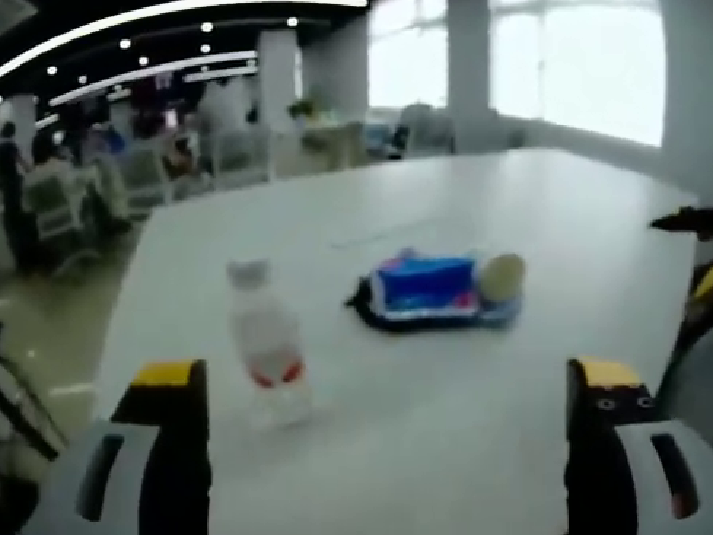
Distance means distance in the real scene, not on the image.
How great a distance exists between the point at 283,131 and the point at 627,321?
10.363 feet

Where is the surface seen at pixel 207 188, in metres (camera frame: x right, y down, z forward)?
(-1.119, -0.555, 2.071)

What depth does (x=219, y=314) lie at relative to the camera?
0.43 meters

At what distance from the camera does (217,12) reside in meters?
3.29

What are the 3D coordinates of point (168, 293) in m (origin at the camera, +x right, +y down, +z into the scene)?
(-0.334, 0.054, 0.478)

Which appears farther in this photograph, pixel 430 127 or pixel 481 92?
pixel 481 92

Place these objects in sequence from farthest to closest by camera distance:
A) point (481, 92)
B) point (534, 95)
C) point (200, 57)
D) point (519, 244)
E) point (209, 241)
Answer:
point (200, 57)
point (481, 92)
point (534, 95)
point (209, 241)
point (519, 244)

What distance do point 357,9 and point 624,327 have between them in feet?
18.08

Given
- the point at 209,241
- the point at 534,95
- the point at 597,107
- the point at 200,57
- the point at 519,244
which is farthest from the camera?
the point at 200,57

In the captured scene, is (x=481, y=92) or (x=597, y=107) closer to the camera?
(x=597, y=107)

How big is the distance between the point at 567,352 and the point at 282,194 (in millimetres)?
874

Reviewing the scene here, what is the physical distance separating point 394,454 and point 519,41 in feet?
10.38

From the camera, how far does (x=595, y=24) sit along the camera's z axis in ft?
4.19

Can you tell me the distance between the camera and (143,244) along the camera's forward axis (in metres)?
0.66

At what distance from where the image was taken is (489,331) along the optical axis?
0.38m

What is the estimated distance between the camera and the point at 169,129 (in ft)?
8.21

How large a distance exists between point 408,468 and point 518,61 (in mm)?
3121

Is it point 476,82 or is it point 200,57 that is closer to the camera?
point 476,82

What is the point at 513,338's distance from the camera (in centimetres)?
36.0

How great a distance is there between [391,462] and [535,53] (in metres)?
3.05

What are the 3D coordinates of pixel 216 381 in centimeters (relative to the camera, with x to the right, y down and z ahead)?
(-16.7, 13.7, 32.5)

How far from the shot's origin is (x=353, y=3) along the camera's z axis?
11.006 ft

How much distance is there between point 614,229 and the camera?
23.98 inches
